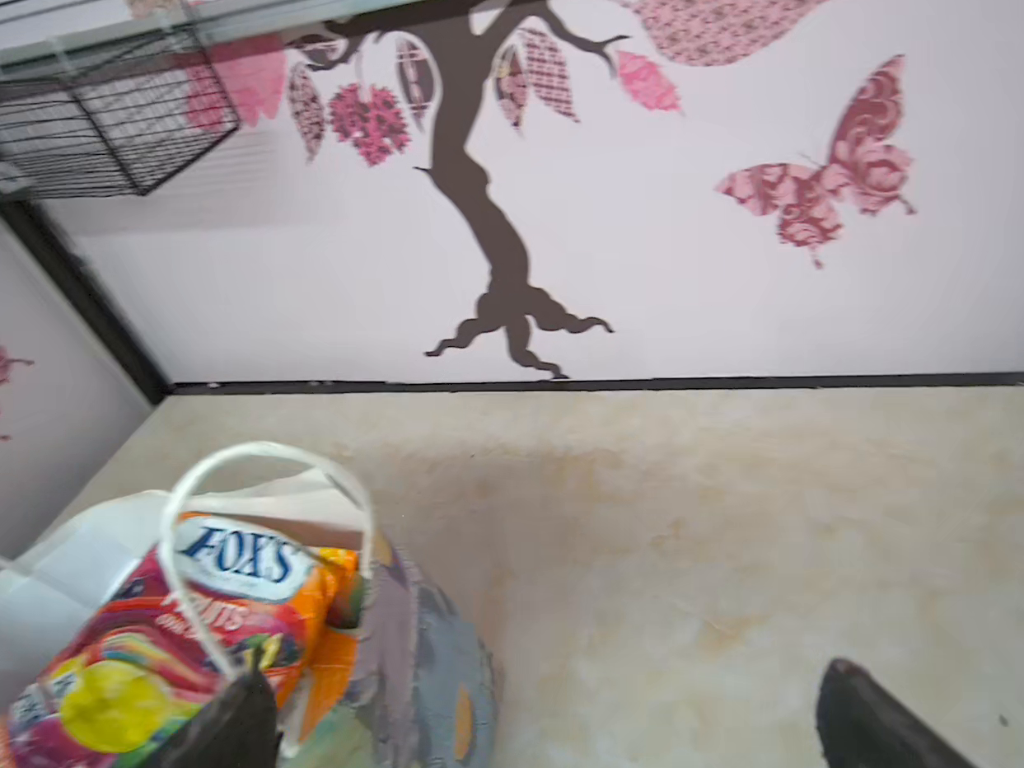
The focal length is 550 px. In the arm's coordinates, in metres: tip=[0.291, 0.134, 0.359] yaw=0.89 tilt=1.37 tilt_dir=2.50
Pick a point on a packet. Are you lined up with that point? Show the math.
Packet: at (130, 680)
Going straight down, the gripper lands: below the picture
Gap right in the picture ≈ -0.193 m
Gap up in the picture ≈ 0.067 m
Picture right, in the arm's axes = (cos(yaw), sin(yaw)) = (cos(0.89), sin(0.89)) = (0.629, 0.777)
Picture up, in the arm's axes = (-sin(yaw), cos(yaw)) = (-0.777, 0.629)
Move = gap right × picture right + gap up × picture up = -0.193 × (0.629, 0.777) + 0.067 × (-0.777, 0.629) = (-0.173, -0.108) m
Target = tip + move = (0.291, 0.134) + (-0.173, -0.108) = (0.118, 0.026) m
Distance to move = √((-0.173)² + (-0.108)²) = 0.204 m
Lined up (within 0.02 m)? 0.204 ≥ 0.02, so no
